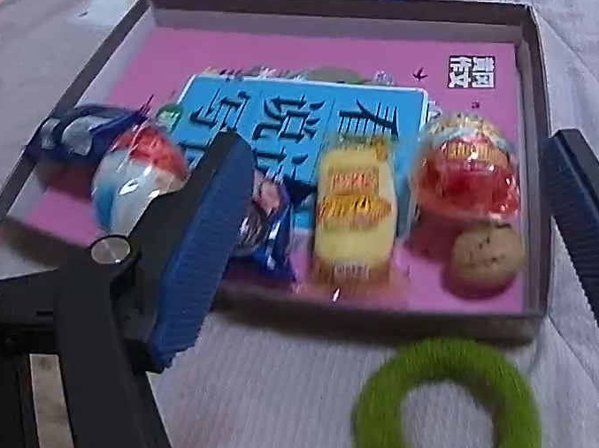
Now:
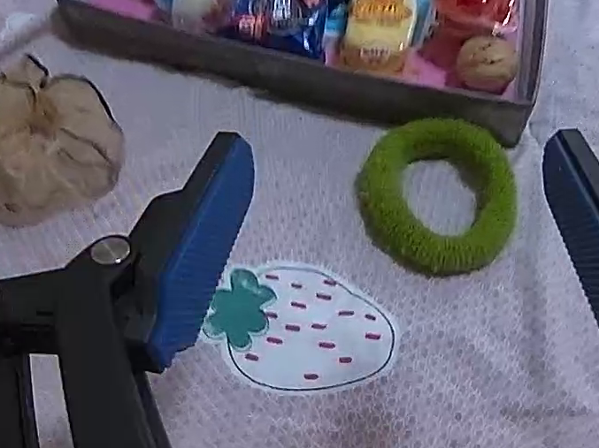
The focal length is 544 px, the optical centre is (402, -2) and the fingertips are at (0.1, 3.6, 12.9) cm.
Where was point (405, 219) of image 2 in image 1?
out of view
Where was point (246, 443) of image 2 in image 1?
out of view
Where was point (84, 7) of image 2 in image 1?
[23, 225]
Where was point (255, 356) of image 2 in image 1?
out of view
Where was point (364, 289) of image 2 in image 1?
out of view
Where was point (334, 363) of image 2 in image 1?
out of view
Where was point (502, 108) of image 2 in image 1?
[511, 319]
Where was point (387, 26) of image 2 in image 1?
[363, 233]
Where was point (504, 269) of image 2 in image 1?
out of view
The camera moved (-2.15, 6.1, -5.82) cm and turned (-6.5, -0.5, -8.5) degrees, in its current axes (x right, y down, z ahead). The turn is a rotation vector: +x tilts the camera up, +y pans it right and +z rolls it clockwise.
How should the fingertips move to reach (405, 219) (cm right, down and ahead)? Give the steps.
Same point in image 1: out of view, so can't triangulate
Depth ≈ 21.7 cm
Right of the camera ≈ 0.1 cm
Down from the camera ≈ 9.4 cm
From the fingertips = (right, down, depth) - fingertips = (0.1, 9.4, 21.7) - (0.1, 3.6, 12.9) = (0.0, 5.8, 8.8) cm
Would the fingertips close on that exact spot? no
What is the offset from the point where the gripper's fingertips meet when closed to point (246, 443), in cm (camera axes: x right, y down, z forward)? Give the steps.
Same point in image 1: out of view, so can't triangulate
Depth ≈ 13.8 cm
Right of the camera ≈ -5.5 cm
Down from the camera ≈ 15.7 cm
From the fingertips = (right, down, depth) - fingertips = (-5.5, 15.7, 13.8) - (0.1, 3.6, 12.9) = (-5.6, 12.1, 0.9) cm
Would the fingertips close on that exact spot? no
